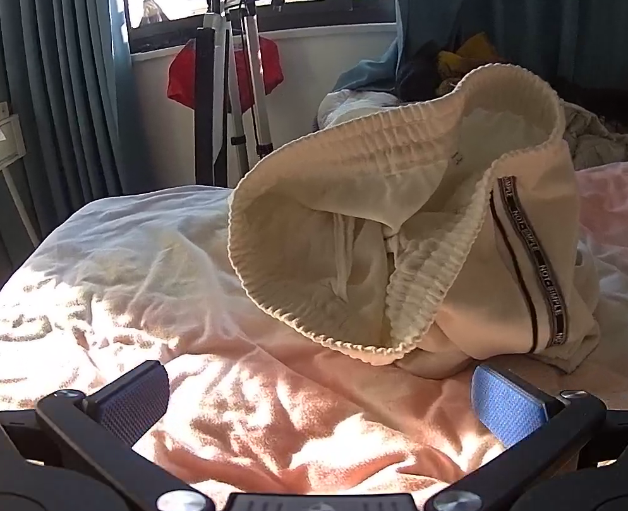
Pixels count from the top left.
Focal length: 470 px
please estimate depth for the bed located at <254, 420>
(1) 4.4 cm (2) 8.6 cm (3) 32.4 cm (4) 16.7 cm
3
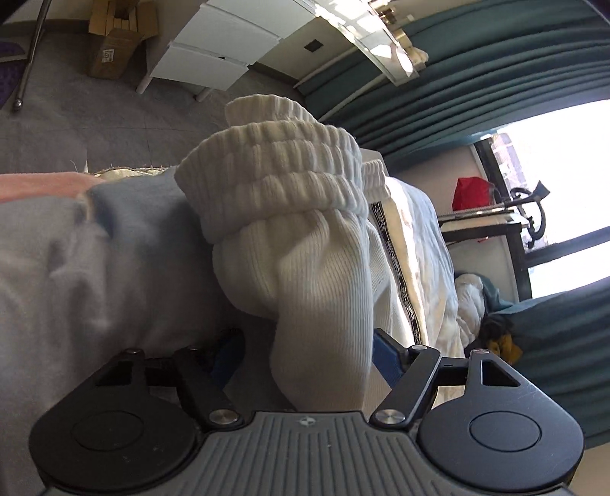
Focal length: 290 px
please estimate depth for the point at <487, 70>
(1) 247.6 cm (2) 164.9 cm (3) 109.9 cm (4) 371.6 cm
3
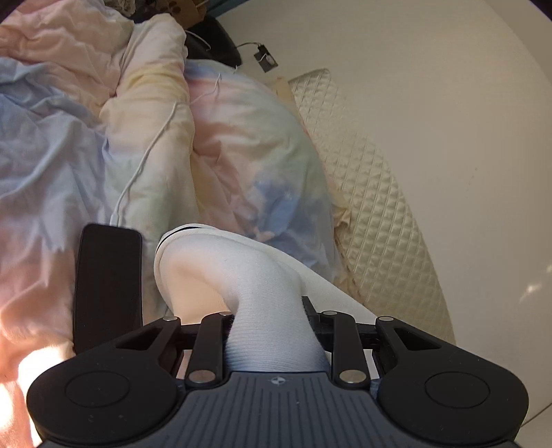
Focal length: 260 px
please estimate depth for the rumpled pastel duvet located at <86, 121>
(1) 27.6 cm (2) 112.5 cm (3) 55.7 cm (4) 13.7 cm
1
